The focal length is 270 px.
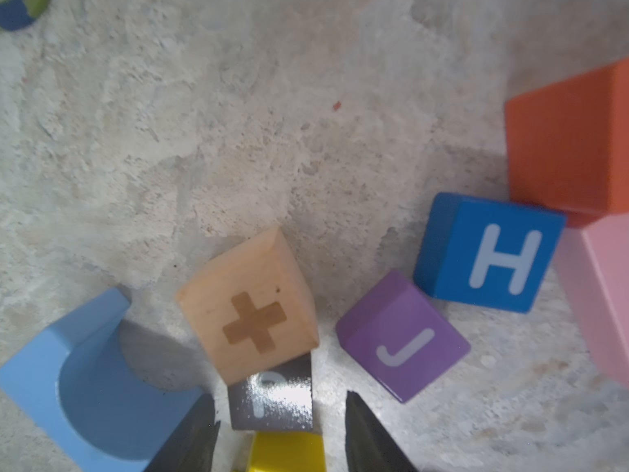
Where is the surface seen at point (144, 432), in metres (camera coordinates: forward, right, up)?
(0.085, -0.058, -0.063)

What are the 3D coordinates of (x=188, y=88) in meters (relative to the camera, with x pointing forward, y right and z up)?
(0.083, -0.040, 0.043)

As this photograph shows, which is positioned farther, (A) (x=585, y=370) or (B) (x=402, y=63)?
(A) (x=585, y=370)

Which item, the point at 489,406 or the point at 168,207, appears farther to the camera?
the point at 489,406

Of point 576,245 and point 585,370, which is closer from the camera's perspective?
point 576,245

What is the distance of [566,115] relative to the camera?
7.4cm

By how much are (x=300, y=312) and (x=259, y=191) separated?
42 millimetres

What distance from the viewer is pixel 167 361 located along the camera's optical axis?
102mm

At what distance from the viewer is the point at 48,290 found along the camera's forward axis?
0.09 meters

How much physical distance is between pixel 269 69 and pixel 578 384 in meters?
0.15

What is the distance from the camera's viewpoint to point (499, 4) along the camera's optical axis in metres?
0.08

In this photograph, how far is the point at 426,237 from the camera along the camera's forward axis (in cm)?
9.5

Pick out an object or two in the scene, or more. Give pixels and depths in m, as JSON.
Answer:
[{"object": "bench", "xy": [240, 137], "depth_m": 0.087}, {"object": "light blue arch block", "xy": [83, 388], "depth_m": 0.079}]

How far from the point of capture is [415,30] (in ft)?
0.28

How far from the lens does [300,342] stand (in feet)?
0.23

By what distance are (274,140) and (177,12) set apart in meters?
0.04

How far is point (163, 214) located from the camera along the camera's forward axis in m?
0.09

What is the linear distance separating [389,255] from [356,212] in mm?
18
